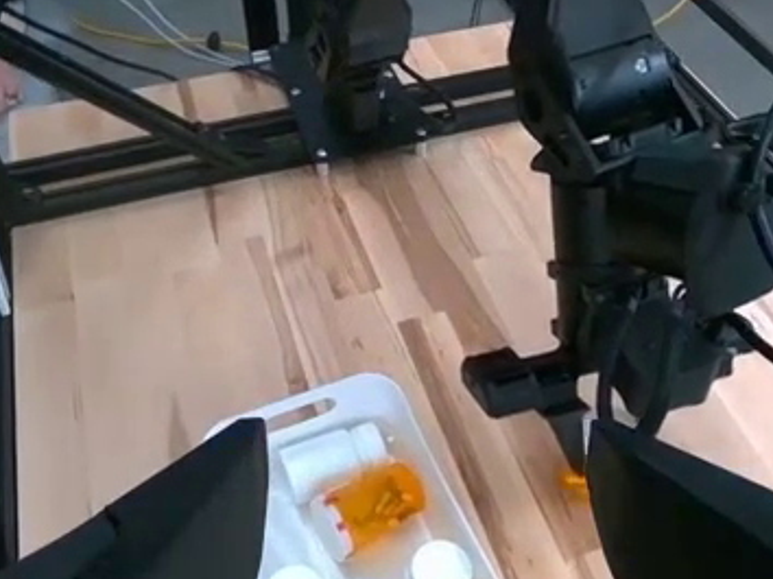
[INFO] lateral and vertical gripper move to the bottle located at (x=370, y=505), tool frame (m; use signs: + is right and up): -0.011, -0.234
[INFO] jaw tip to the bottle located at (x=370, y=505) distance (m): 0.396
